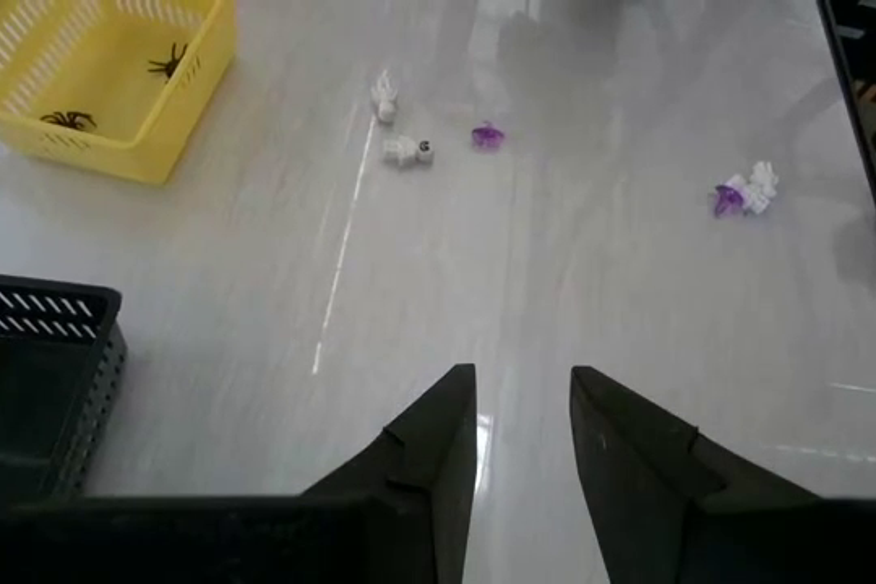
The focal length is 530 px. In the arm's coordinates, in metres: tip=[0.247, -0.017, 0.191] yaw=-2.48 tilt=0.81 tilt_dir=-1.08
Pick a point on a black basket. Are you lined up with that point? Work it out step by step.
Black basket: pixel (39, 341)
Where the gripper would land if lowered vertically: (433, 487)
Error right in the picture ≈ -0.211 m
Error up in the picture ≈ 0.066 m
Picture right, in the arm's axes = (cos(yaw), sin(yaw)) = (cos(-2.48), sin(-2.48)) = (-0.789, -0.614)
Picture up, in the arm's axes = (-sin(yaw), cos(yaw)) = (0.614, -0.789)
Move = error right · picture right + error up · picture up = -0.211 · (-0.789, -0.614) + 0.066 · (0.614, -0.789) = (0.207, 0.077) m
Target = tip + move = (0.247, -0.017) + (0.207, 0.077) = (0.454, 0.060) m
Length of the move = √(0.207² + 0.077²) = 0.221 m
Lined up (within 0.02 m)? 0.221 ≥ 0.02, so no
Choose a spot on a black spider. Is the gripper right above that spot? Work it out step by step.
Black spider: pixel (158, 67)
Where the gripper would land if lowered vertically: (433, 487)
Error right in the picture ≈ -0.199 m
Error up in the picture ≈ 0.262 m
Picture right, in the arm's axes = (cos(yaw), sin(yaw)) = (cos(-2.48), sin(-2.48)) = (-0.789, -0.614)
Picture up, in the arm's axes = (-sin(yaw), cos(yaw)) = (0.614, -0.789)
Move = error right · picture right + error up · picture up = -0.199 · (-0.789, -0.614) + 0.262 · (0.614, -0.789) = (0.318, -0.085) m
Target = tip + move = (0.247, -0.017) + (0.318, -0.085) = (0.565, -0.102) m
Length of the move = √(0.318² + (-0.085)²) = 0.329 m
Lined up (within 0.02 m)? 0.329 ≥ 0.02, so no
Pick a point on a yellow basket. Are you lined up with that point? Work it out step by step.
Yellow basket: pixel (54, 55)
Where the gripper would land if lowered vertically: (433, 487)
Error right in the picture ≈ -0.254 m
Error up in the picture ≈ 0.251 m
Picture right, in the arm's axes = (cos(yaw), sin(yaw)) = (cos(-2.48), sin(-2.48)) = (-0.789, -0.614)
Picture up, in the arm's axes = (-sin(yaw), cos(yaw)) = (0.614, -0.789)
Move = error right · picture right + error up · picture up = -0.254 · (-0.789, -0.614) + 0.251 · (0.614, -0.789) = (0.355, -0.042) m
Target = tip + move = (0.247, -0.017) + (0.355, -0.042) = (0.602, -0.059) m
Length of the move = √(0.355² + (-0.042)²) = 0.357 m
Lined up (within 0.02 m)? 0.357 ≥ 0.02, so no
